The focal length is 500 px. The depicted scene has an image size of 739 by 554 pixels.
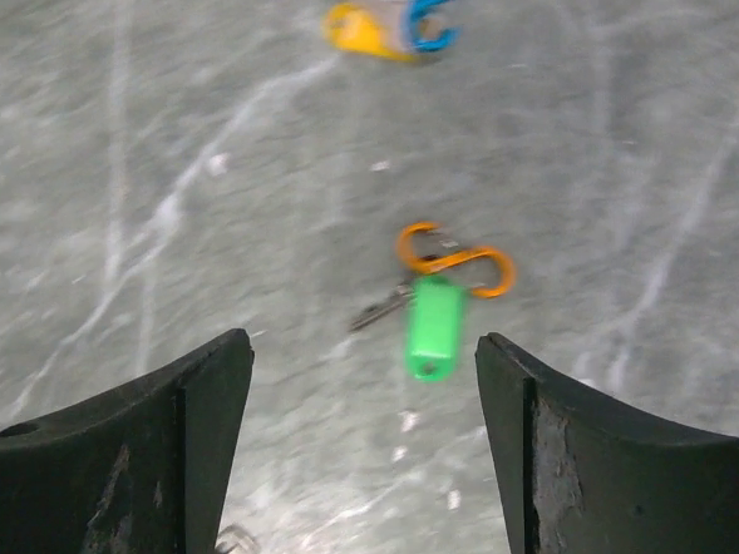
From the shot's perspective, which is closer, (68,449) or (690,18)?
(68,449)

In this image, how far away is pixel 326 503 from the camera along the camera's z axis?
22.5cm

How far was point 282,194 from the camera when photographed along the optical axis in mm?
229

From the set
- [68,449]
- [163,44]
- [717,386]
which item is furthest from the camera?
[163,44]

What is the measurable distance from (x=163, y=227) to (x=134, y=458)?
17.8cm

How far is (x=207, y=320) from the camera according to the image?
0.23 meters

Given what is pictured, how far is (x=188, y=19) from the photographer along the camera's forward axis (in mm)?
235

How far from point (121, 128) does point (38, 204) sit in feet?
0.18

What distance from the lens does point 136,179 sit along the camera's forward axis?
237 mm

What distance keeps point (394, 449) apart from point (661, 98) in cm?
19.4

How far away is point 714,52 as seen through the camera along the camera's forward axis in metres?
0.21

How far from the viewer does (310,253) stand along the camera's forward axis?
0.745 feet

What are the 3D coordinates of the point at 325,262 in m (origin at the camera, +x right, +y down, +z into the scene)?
(-0.020, -0.007, 0.226)

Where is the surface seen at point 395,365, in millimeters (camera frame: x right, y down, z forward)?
(12, 40, 222)

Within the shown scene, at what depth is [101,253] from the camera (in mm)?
239

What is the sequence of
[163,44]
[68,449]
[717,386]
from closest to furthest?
1. [68,449]
2. [717,386]
3. [163,44]

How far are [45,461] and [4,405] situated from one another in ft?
0.79

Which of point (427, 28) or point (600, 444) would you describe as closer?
point (600, 444)

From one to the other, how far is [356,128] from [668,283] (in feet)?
0.50

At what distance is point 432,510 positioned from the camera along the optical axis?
21.9cm

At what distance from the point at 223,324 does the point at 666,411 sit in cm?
20.2

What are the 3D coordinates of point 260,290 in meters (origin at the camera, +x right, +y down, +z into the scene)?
(-0.050, 0.006, 0.230)
